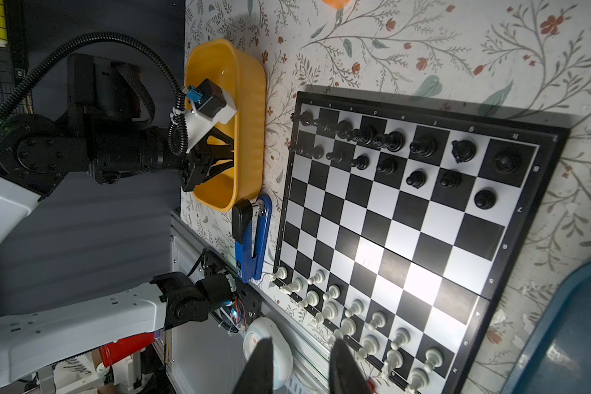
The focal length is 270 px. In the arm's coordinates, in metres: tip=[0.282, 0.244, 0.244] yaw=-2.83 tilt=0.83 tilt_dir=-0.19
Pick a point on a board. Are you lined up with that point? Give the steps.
Board: at (417, 252)
Where the gripper would land if lowered vertically: (462, 238)
Error right in the picture ≈ -0.041 m
Error up in the picture ≈ -0.022 m
Picture right, in the arm's axes = (cos(yaw), sin(yaw)) = (cos(-2.83), sin(-2.83)) = (-0.952, -0.307)
Picture up, in the arm's axes = (-sin(yaw), cos(yaw)) = (0.307, -0.952)
Move = error right · picture right + error up · picture up = -0.041 · (-0.952, -0.307) + (-0.022) · (0.307, -0.952) = (0.032, 0.034) m
New position = tip + move = (0.282, 0.244) + (0.032, 0.034) = (0.314, 0.278) m
Distance to move = √(0.032² + 0.034²) = 0.047 m
Lined up (within 0.02 m)? 0.047 ≥ 0.02, so no
